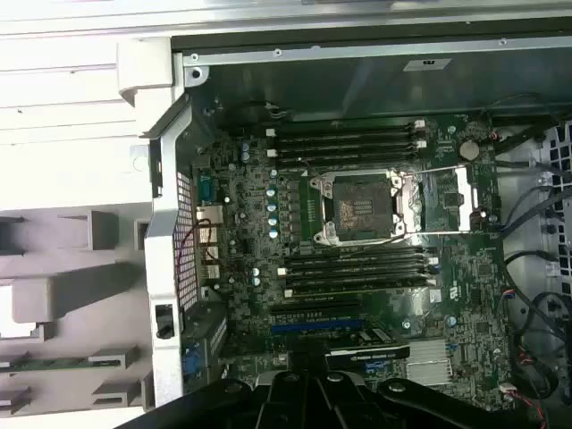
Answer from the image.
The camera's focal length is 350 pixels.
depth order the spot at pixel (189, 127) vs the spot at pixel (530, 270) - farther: spot at pixel (530, 270)
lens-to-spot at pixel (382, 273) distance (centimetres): 35.7
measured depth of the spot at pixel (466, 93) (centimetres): 31.7
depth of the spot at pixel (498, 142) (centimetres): 37.7
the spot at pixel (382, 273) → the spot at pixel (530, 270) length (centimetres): 16.6
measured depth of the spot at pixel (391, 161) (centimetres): 36.2
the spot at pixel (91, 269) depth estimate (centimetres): 29.4
